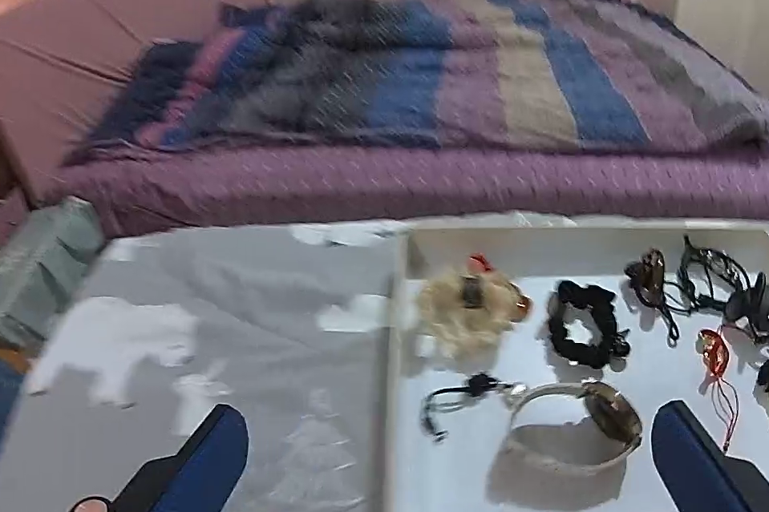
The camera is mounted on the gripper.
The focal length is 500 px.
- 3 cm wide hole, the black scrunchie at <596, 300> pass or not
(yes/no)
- no
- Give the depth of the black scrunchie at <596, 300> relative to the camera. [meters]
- 0.356 m
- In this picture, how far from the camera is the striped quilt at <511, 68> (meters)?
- 1.373 m
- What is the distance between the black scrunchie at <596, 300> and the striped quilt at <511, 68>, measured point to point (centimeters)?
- 119.3 cm
